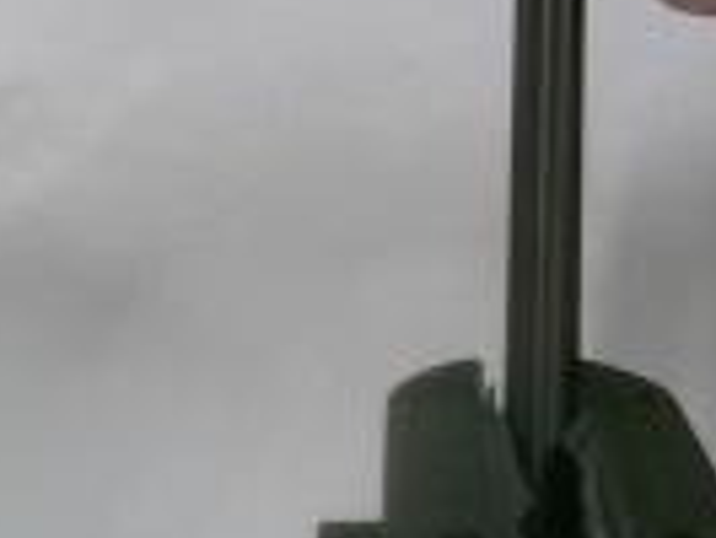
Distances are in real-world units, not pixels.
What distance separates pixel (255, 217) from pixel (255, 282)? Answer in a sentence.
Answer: I get 29 mm.
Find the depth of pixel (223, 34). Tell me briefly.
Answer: 406 mm from the camera.
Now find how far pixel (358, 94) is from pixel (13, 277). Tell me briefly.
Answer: About 146 mm, straight-line.
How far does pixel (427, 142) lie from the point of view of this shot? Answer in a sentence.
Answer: It's roughly 359 mm from the lens.
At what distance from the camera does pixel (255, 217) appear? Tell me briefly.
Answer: Estimated at 308 mm.
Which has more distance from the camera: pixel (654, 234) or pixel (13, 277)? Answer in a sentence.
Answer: Pixel (654, 234) lies farther out.
